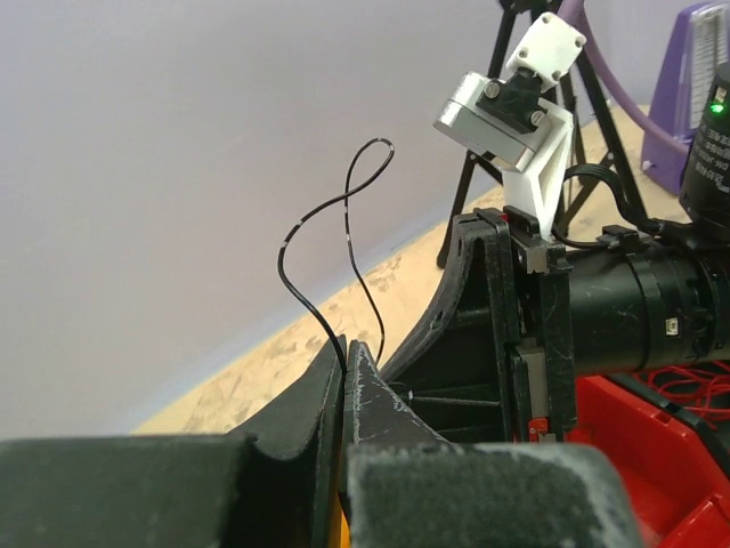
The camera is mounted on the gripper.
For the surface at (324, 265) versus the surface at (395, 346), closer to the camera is the surface at (395, 346).
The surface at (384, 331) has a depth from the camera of 543 mm.
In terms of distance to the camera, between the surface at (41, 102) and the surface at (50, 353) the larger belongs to the surface at (50, 353).
